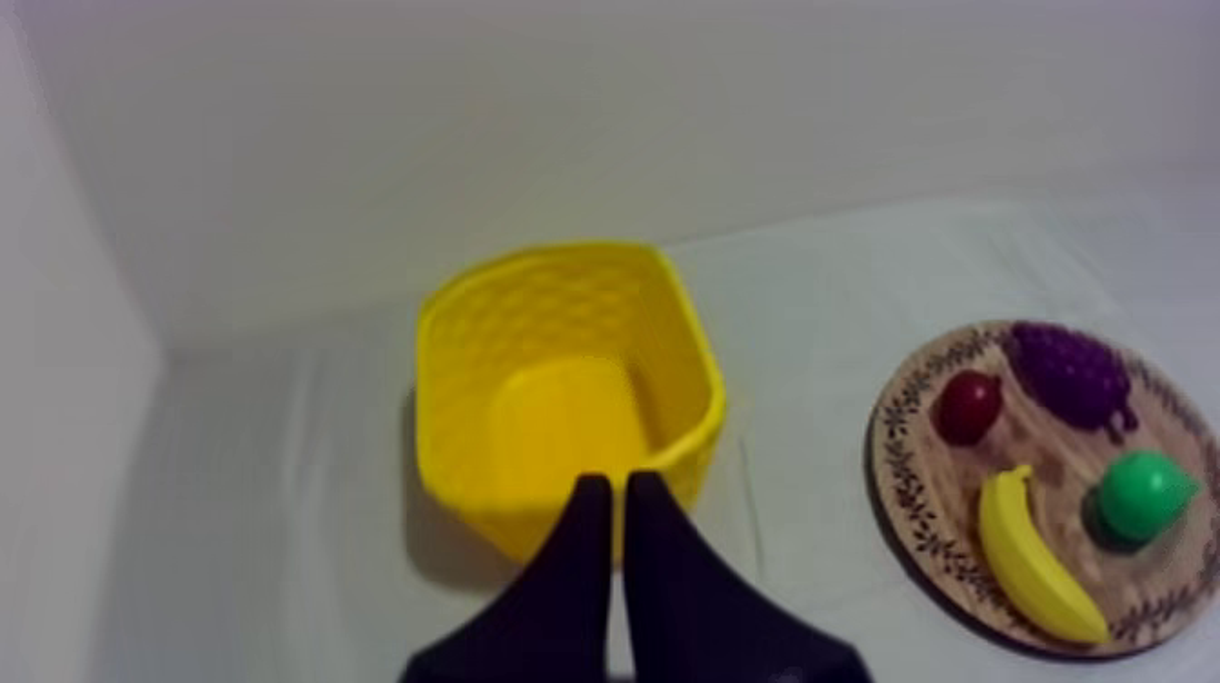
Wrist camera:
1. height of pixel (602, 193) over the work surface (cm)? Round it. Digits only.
7
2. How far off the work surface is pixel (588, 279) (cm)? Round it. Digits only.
8
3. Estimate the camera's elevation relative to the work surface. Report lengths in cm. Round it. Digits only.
43
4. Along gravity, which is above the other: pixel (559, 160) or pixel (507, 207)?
pixel (559, 160)
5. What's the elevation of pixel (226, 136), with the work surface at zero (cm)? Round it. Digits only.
22
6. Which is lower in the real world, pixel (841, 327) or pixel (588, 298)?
pixel (841, 327)
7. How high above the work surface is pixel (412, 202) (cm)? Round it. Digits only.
11
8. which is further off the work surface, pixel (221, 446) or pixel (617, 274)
pixel (617, 274)
